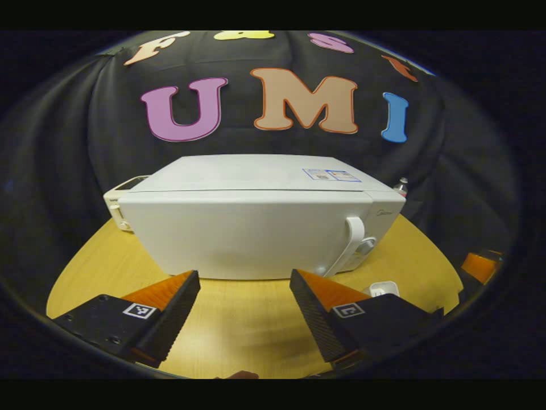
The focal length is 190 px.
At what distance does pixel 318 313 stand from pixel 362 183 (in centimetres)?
24.2

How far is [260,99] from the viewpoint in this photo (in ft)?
1.476

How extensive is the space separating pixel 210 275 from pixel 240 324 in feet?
0.394

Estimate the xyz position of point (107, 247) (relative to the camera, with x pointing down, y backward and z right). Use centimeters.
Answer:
(14.0, -34.6, -47.1)

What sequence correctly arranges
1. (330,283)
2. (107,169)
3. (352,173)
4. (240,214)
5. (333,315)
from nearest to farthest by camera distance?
(333,315)
(330,283)
(240,214)
(352,173)
(107,169)

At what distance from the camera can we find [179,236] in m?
0.224

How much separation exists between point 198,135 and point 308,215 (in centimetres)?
47.2

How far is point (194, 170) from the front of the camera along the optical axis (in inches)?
11.18

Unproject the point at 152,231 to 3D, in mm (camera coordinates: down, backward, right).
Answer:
(42, -211, -168)

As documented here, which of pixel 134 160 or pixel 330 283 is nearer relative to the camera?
pixel 330 283

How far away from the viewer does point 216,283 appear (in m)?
0.316

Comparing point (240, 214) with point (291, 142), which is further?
point (291, 142)

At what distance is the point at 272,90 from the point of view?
16.94 inches

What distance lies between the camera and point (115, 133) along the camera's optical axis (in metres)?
0.419

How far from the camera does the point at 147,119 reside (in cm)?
43.7

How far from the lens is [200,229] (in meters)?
0.222

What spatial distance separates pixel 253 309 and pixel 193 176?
282 mm

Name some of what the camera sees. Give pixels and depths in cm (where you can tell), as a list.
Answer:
- white tray (382,287)
- small bottle (400,185)
- white microwave oven (250,228): 22.9 cm
